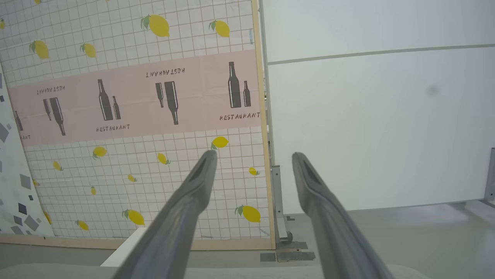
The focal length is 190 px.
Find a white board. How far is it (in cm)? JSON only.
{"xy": [385, 115], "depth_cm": 93.0}
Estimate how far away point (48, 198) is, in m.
0.998
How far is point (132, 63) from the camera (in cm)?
80.9
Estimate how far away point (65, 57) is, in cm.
82.5
